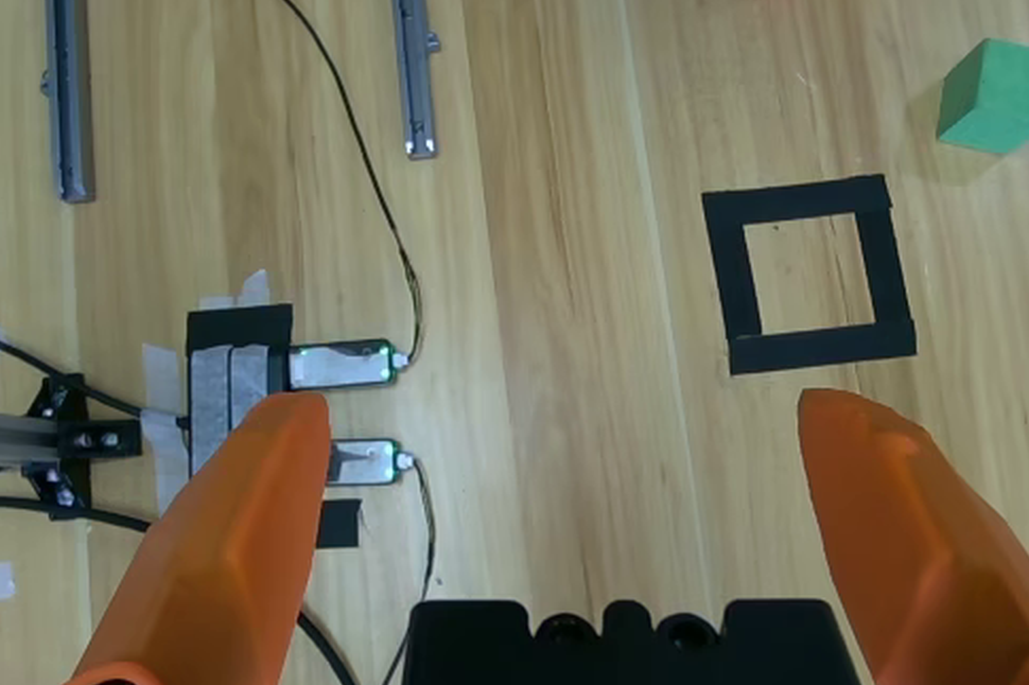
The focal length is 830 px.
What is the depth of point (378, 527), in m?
0.429
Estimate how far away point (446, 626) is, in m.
0.080
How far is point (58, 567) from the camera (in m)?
0.423
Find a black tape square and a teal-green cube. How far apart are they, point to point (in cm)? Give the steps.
Black tape square: at (805, 270), depth ≈ 45.1 cm
Teal-green cube: at (998, 96), depth ≈ 42.2 cm
Difference in the image plane ≈ 12.5 cm
Depth difference = 45.1 - 42.2 = 2.9 cm
Straight-line distance = √(difference in the image plane² + depth difference²) = √(12.5² + 2.9²) = 12.8 cm
